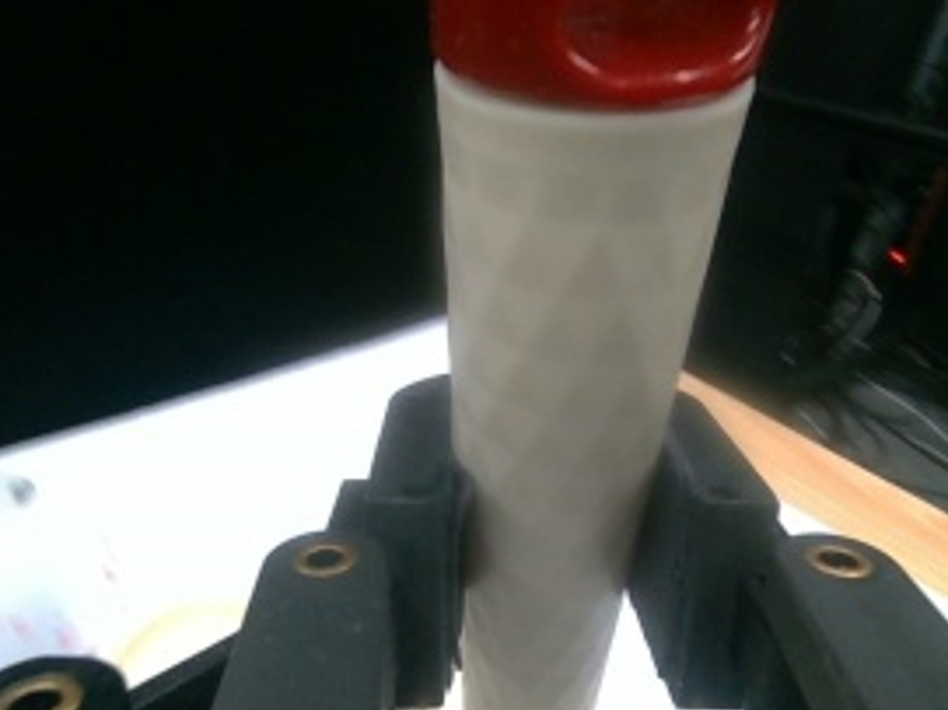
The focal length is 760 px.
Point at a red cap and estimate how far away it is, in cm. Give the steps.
Position in the image: (592, 36)
Edges: (439, 55), (757, 55)
Span in the image = 757 − 439 = 318 px
Actual span ≈ 2.4 cm
Distance = focal length × actual span / span in the image = 760 × 2.4 / 318 = 5.7 cm
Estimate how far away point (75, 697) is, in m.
0.058
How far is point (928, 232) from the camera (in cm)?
176.8
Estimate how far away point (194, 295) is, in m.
0.782
